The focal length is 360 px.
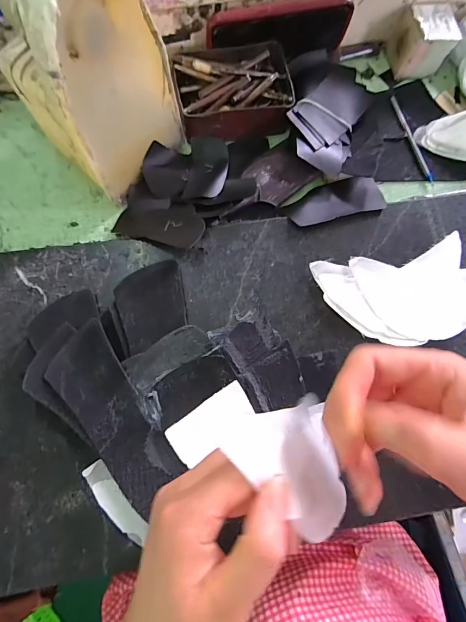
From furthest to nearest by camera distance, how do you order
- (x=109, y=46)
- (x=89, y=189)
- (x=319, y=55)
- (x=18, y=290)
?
(x=319, y=55) > (x=89, y=189) > (x=18, y=290) > (x=109, y=46)

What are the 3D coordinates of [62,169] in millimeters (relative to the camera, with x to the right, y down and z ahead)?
(-196, -163, 409)

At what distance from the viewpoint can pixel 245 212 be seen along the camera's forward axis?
0.404m

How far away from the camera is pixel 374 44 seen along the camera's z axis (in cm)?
45.3

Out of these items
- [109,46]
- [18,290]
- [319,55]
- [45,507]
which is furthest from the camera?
[319,55]

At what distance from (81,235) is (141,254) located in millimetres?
82

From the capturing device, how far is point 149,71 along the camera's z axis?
317 millimetres

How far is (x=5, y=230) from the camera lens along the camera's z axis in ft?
1.292

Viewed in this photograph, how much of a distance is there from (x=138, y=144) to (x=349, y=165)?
23.2cm

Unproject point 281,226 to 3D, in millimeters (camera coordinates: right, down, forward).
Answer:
(51, -89, 380)

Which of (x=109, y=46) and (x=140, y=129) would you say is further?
(x=140, y=129)

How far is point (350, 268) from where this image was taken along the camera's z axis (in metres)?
0.360

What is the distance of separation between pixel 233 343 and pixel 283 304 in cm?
7.1

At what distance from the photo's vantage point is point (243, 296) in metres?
0.362

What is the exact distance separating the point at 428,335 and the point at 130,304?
0.285 m

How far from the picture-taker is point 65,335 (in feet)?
1.103

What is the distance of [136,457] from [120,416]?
36 mm

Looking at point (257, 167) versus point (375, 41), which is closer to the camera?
point (257, 167)

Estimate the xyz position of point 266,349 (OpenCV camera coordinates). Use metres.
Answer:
(0.030, 0.035, 0.328)

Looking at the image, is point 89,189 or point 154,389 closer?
point 154,389

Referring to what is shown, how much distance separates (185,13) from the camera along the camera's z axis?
1.231 feet

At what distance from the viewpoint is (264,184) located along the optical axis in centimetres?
40.1

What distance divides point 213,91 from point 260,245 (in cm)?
18.6
